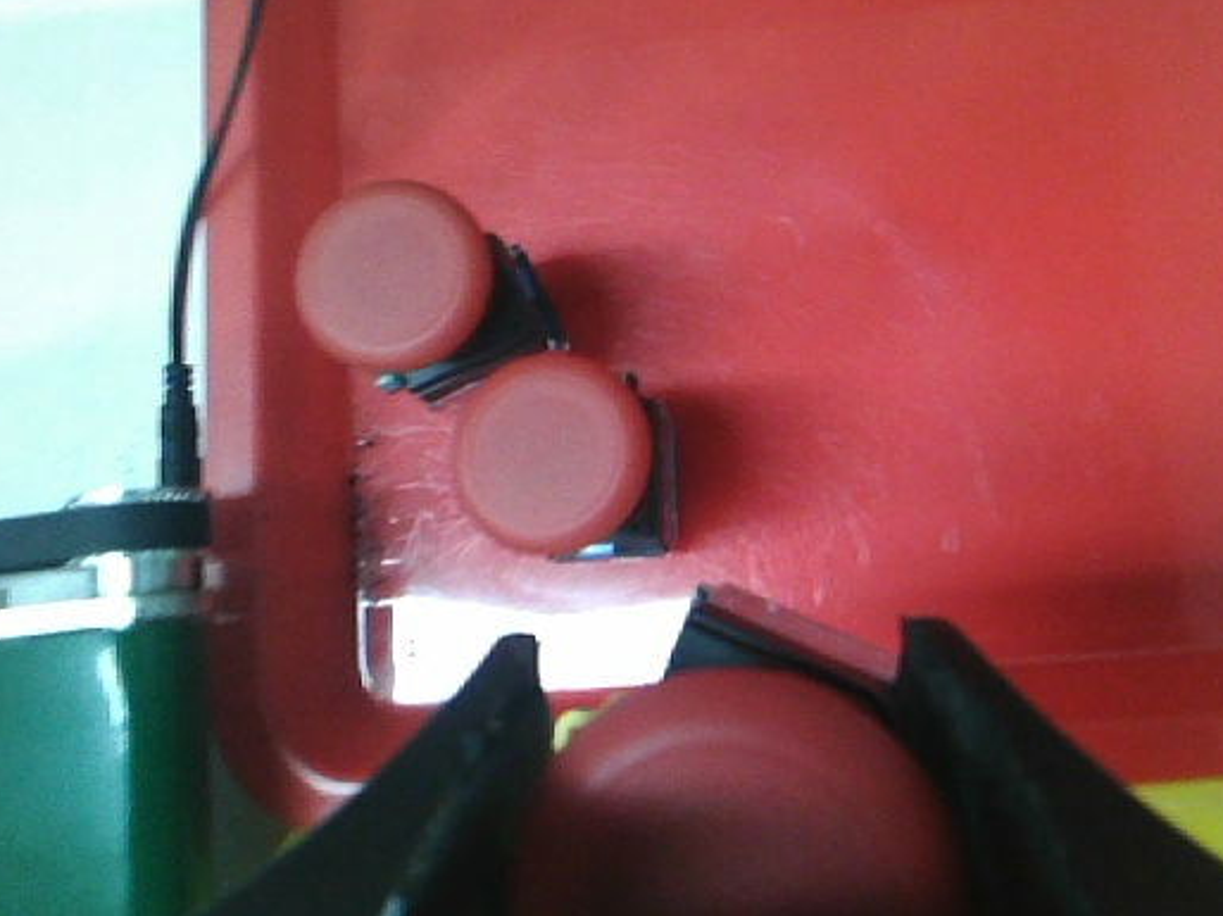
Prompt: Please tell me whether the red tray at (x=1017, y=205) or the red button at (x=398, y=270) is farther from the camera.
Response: The red tray is deeper.

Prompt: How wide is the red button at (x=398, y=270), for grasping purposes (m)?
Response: Something like 0.038 m.

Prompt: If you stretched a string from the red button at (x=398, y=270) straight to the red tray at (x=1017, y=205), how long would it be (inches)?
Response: They're about 6.1 in apart.

